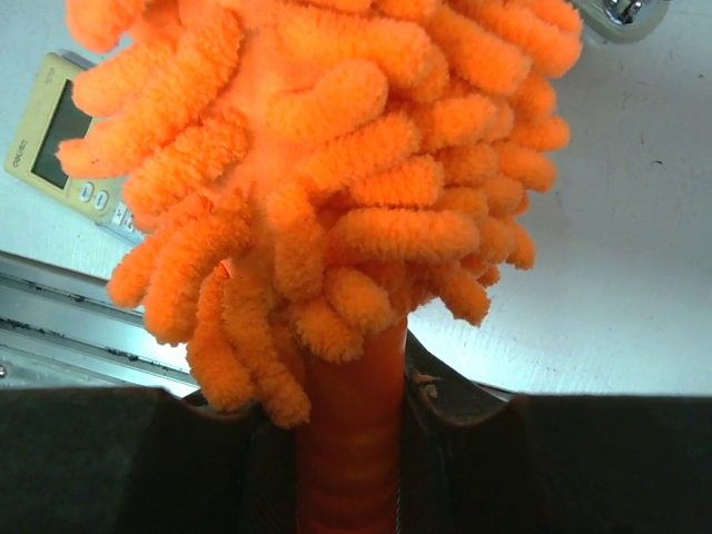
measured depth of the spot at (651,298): 26 cm
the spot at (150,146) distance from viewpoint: 7 cm
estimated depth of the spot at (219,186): 7 cm
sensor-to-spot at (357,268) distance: 8 cm
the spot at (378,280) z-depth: 8 cm
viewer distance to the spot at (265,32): 7 cm
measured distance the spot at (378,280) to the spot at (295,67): 4 cm
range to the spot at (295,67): 7 cm
